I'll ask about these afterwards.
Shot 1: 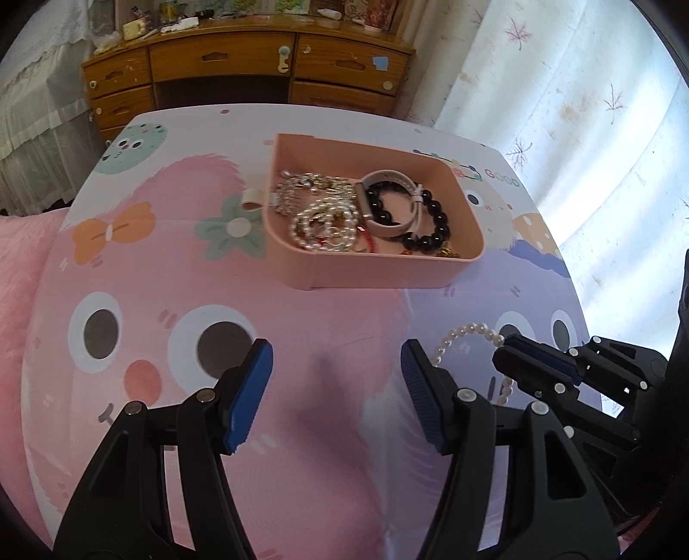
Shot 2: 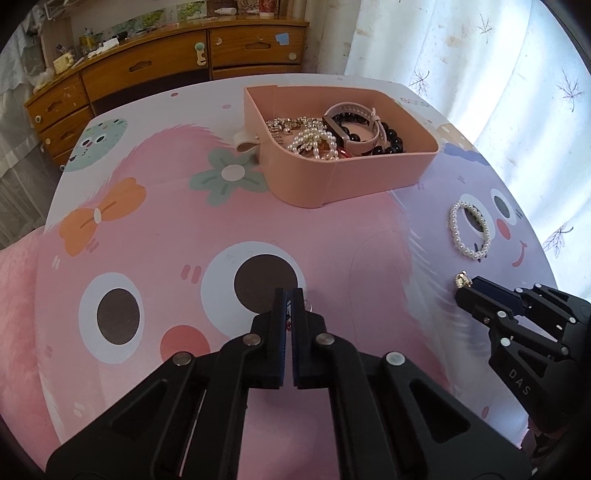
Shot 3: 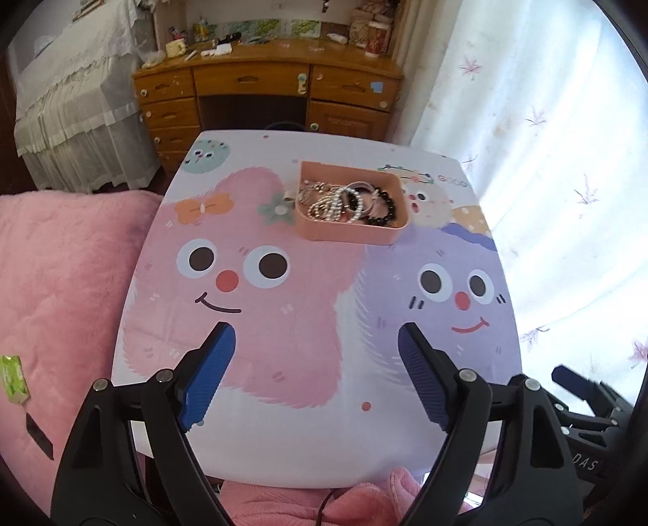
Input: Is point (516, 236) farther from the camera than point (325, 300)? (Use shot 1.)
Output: yes
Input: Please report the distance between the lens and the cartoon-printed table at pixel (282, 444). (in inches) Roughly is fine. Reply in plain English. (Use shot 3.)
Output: Roughly 9 inches from the viewpoint.
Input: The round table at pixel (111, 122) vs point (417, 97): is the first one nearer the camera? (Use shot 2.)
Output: yes
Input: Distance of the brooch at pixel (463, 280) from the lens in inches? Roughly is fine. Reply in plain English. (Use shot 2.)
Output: 6 inches from the camera.
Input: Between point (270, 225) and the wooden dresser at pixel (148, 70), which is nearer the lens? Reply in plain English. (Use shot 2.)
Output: Point (270, 225).
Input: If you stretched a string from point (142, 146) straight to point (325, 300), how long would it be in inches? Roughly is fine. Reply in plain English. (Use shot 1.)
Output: Roughly 12 inches.
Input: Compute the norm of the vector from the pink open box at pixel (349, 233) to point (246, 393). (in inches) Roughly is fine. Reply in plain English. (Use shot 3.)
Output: About 10 inches, straight-line.
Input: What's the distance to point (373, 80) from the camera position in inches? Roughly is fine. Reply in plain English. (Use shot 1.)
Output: Around 26 inches.
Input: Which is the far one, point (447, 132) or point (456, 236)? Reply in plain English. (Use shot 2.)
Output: Point (447, 132), by depth.
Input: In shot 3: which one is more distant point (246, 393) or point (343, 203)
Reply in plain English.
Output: I'd go with point (343, 203).
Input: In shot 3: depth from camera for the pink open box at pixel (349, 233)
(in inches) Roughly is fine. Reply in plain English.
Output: It's 14 inches away.
